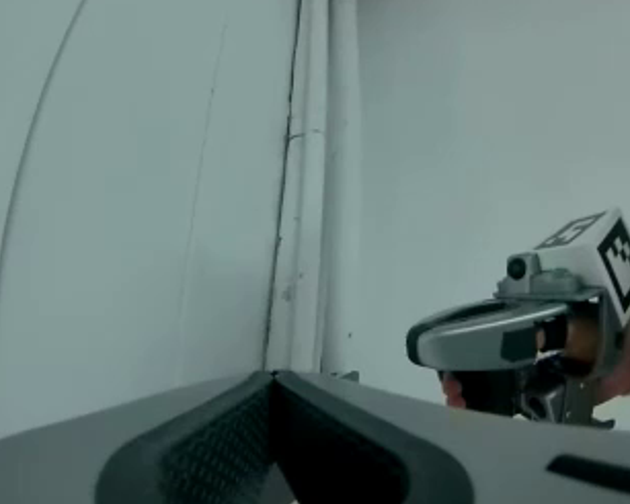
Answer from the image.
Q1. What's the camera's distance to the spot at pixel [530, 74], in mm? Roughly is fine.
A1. about 1022 mm

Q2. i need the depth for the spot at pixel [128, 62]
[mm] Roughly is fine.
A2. about 425 mm

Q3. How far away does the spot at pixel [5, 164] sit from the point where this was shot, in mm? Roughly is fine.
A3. about 277 mm

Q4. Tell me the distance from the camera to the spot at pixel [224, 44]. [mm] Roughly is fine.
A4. about 632 mm

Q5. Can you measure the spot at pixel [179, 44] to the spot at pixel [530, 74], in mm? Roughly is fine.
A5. about 1291 mm

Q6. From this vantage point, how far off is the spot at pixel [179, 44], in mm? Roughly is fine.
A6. about 519 mm

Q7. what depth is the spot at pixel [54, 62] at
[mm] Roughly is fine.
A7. about 315 mm

